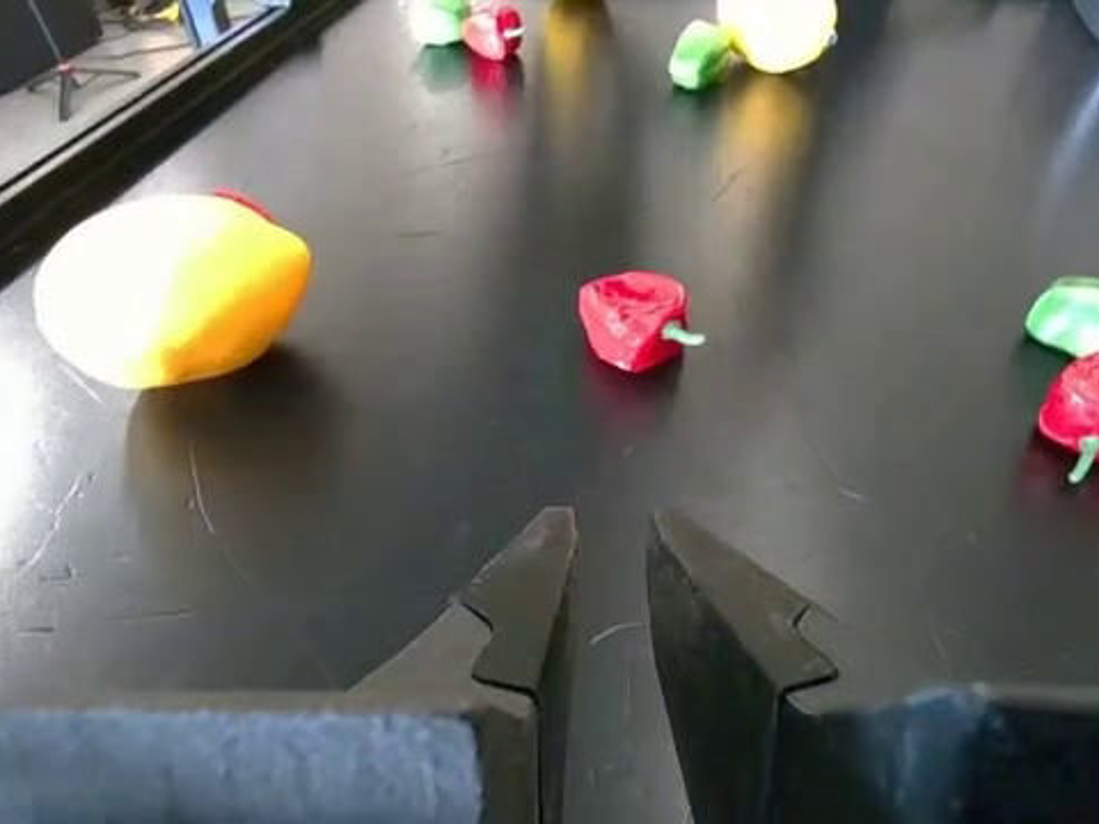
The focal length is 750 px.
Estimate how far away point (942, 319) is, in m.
0.250
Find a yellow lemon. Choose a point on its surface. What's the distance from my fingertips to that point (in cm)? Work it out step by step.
Where the fingertips would meet: pixel (618, 548), depth ~ 11.0 cm
Yellow lemon: pixel (170, 282), depth ~ 21.5 cm
Forward = object depth - fingertip depth = 21.5 - 11.0 = 10.5 cm
Right of the fingertips ~ -12.0 cm
Down from the fingertips ~ -5.9 cm
Total distance = sqrt(forward**2 + right**2 + down**2) = sqrt(10.5**2 + (-12.0)**2 + (-5.9)**2) = 17.0 cm
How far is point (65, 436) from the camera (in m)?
0.235
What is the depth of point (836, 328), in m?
0.249
